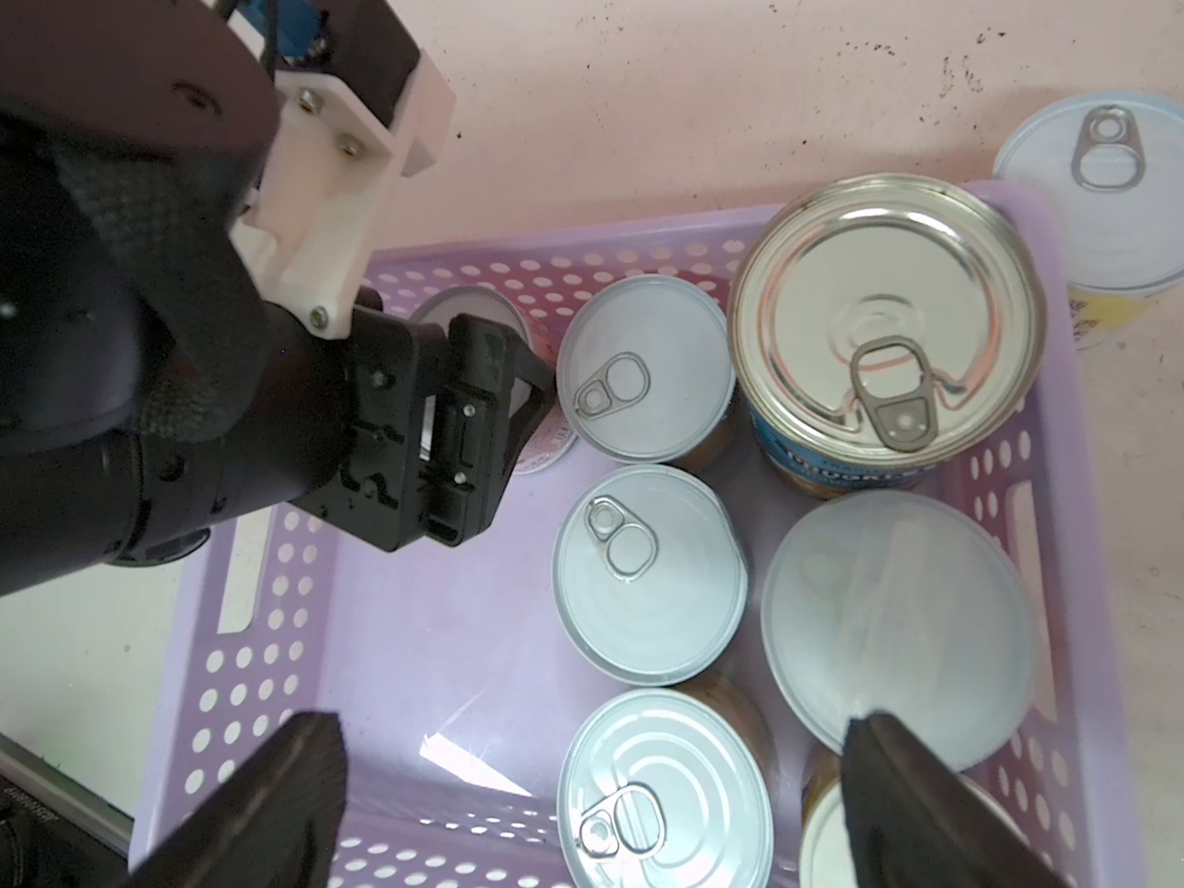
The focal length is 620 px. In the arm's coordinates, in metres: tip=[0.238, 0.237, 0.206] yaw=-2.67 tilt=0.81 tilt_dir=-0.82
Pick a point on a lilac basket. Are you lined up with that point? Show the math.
Lilac basket: at (422, 642)
Going straight down, the gripper lands at: (713, 668)
Gap right in the picture ~ -0.156 m
Gap up in the picture ~ 0.002 m
Picture right, in the arm's axes = (cos(yaw), sin(yaw)) = (cos(-2.67), sin(-2.67)) = (-0.891, -0.454)
Picture up, in the arm's axes = (-sin(yaw), cos(yaw)) = (0.454, -0.891)
Move = gap right * picture right + gap up * picture up = -0.156 * (-0.891, -0.454) + 0.002 * (0.454, -0.891) = (0.140, 0.069) m
Target = tip + move = (0.238, 0.237) + (0.140, 0.069) = (0.378, 0.306) m
Length of the move = sqrt(0.140**2 + 0.069**2) = 0.156 m
Lined up (within 0.02 m)? 0.156 >= 0.02, so no
